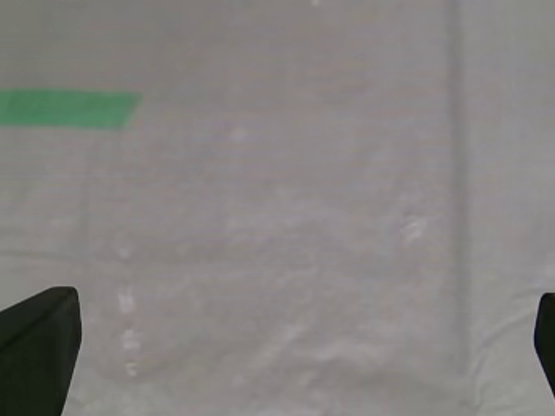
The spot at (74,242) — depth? 297 mm
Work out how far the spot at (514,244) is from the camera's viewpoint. 309 mm
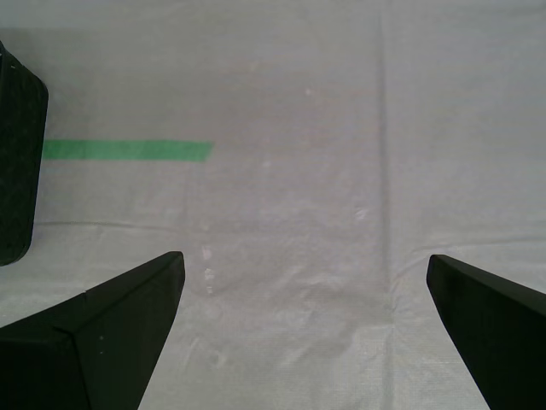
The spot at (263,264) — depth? 296 mm
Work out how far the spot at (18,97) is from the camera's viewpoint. 271 mm
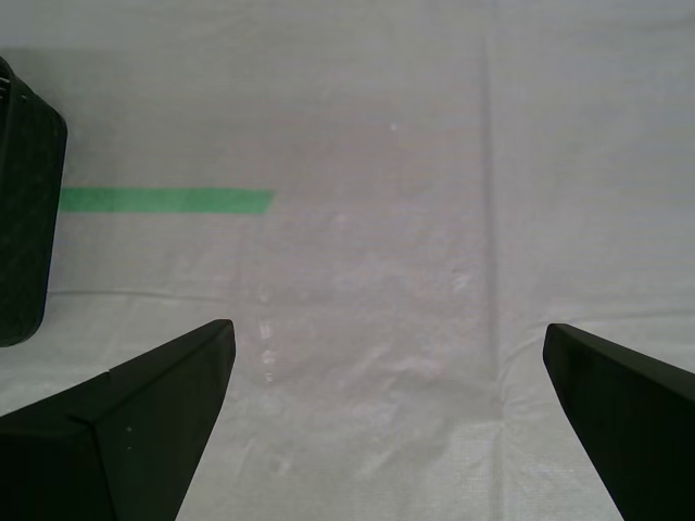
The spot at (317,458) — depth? 285 mm
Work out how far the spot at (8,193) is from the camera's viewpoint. 258 mm
